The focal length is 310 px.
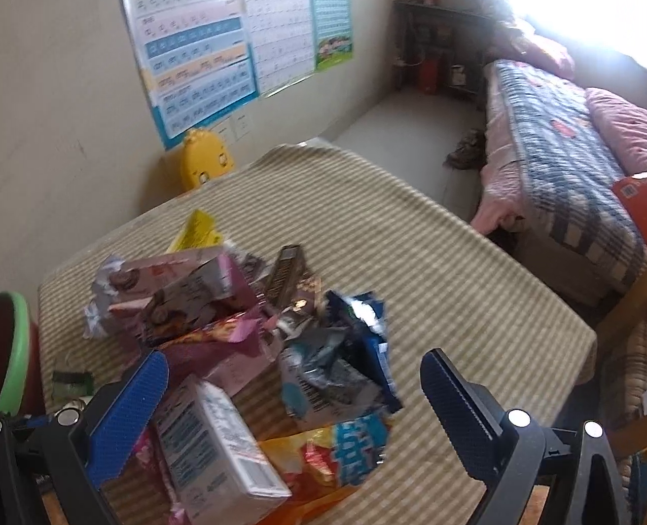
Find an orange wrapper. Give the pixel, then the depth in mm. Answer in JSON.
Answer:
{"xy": [325, 457], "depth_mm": 159}

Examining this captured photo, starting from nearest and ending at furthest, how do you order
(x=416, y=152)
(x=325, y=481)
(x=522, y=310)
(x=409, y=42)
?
(x=325, y=481) < (x=522, y=310) < (x=416, y=152) < (x=409, y=42)

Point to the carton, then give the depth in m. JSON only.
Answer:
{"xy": [219, 452], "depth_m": 0.145}

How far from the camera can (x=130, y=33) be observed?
0.429m

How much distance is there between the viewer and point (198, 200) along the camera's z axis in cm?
41.8

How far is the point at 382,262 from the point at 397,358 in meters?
0.111

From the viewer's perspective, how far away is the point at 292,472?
0.515 ft

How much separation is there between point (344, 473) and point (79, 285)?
381 millimetres

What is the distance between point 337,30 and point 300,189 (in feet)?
3.882

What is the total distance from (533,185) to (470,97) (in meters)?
2.068

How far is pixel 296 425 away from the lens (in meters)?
0.217

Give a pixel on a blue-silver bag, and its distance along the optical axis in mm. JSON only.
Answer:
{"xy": [340, 355], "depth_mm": 230}

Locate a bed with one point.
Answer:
[564, 148]

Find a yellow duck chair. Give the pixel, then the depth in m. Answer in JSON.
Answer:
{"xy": [204, 163], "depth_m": 0.703}

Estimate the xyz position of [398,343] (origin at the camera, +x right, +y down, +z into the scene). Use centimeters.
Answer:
(6.7, 7.2, 26.5)

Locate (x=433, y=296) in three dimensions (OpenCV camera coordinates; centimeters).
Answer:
(11.1, 3.3, 29.8)

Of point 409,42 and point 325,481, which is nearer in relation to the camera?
point 325,481

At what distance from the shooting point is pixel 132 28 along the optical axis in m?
0.426

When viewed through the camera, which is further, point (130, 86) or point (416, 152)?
point (416, 152)

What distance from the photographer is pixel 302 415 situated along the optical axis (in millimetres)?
204

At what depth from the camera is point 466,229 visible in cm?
36.0

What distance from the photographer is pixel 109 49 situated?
1.342ft
